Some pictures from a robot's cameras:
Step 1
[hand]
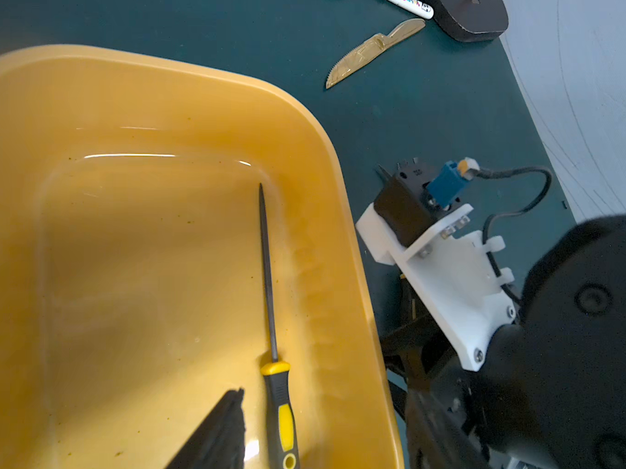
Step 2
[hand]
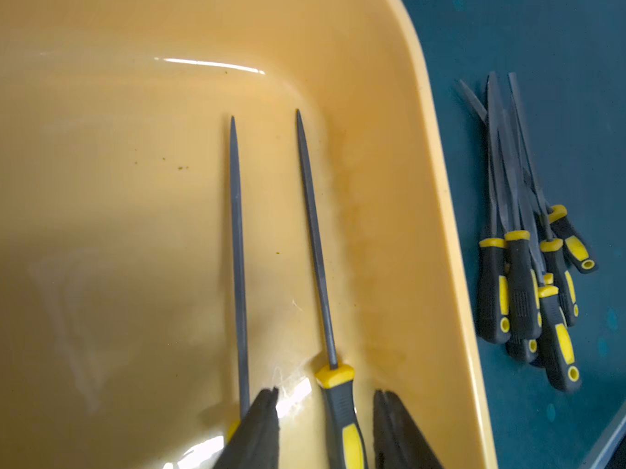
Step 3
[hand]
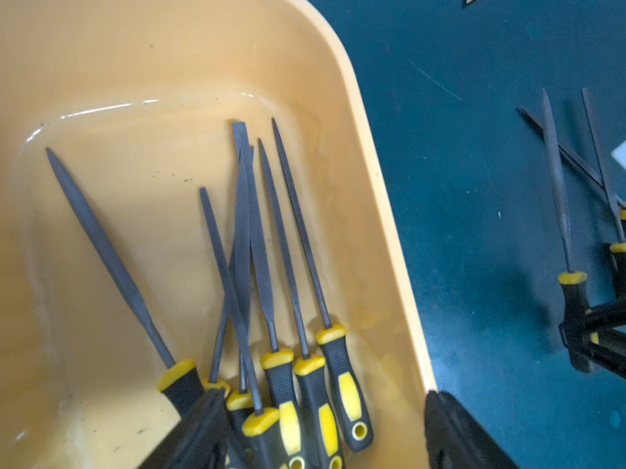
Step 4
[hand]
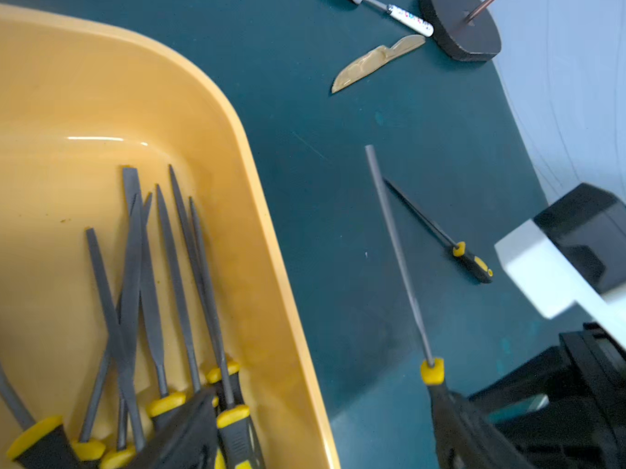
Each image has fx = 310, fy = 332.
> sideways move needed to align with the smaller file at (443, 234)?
Right 12.1 centimetres
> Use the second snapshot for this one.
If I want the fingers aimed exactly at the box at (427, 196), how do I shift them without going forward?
Right 3.2 centimetres / up 5.3 centimetres
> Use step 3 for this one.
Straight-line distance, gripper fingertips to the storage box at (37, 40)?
About 16.4 centimetres
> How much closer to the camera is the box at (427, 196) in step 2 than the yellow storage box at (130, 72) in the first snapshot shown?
4.0 centimetres
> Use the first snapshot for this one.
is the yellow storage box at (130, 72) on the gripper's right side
No
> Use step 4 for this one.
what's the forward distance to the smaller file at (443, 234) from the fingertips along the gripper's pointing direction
About 23.5 centimetres
